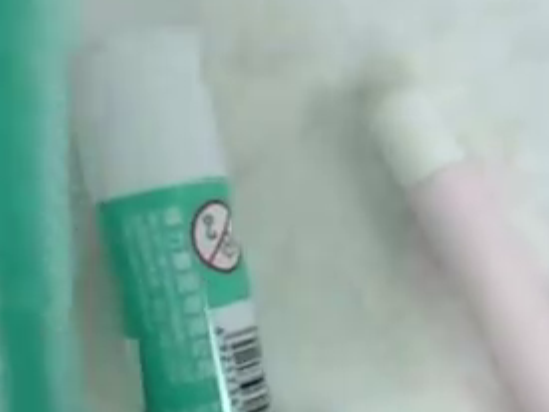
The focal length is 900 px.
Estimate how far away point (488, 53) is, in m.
0.157
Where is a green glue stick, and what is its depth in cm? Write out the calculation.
Pixel: (150, 151)
Edge pixels: (118, 291), (242, 262)
Span in the image = sqrt((242 - 118)^2 + (291 - 262)^2) = 127 px
True span ≈ 2.0 cm
Distance from the camera = focal length * true span / span in the image = 900 * 2.0 / 127 = 14.2 cm
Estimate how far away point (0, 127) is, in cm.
14.2
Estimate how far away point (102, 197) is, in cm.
14.2
